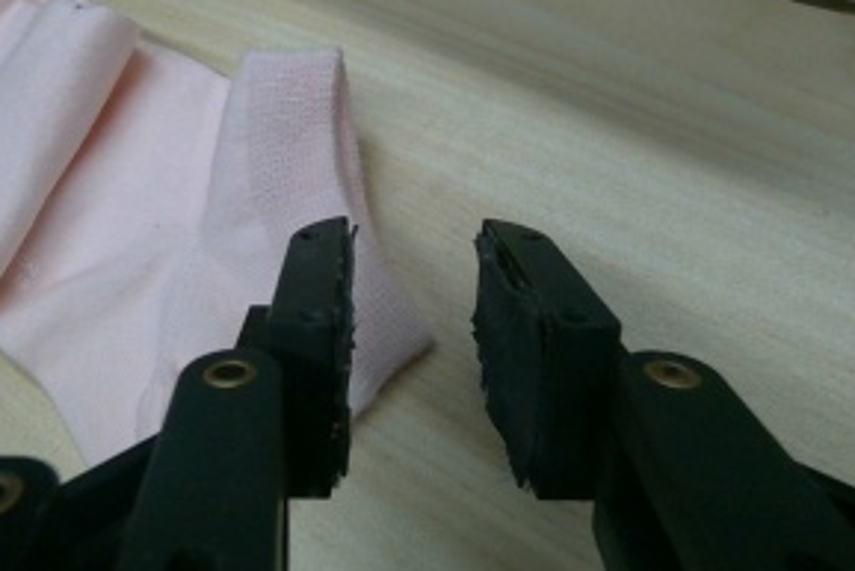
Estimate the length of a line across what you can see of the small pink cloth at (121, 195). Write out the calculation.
Real span ≈ 9.1 cm
Opposite edges: (62, 415), (160, 50)
Span in pixels = sqrt((160 - 62)^2 + (415 - 50)^2) = 378 px
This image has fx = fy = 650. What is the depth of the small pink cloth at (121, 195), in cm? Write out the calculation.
Depth = focal length * real span / span in pixels = 650 * 9.1 / 378 = 15.6 cm
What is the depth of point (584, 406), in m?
0.070
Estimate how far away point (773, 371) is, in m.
0.107
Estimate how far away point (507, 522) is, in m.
0.109
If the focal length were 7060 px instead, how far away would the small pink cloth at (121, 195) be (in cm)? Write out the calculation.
Depth = focal length * real span / span in pixels = 7060 * 9.1 / 378 = 170.0 cm
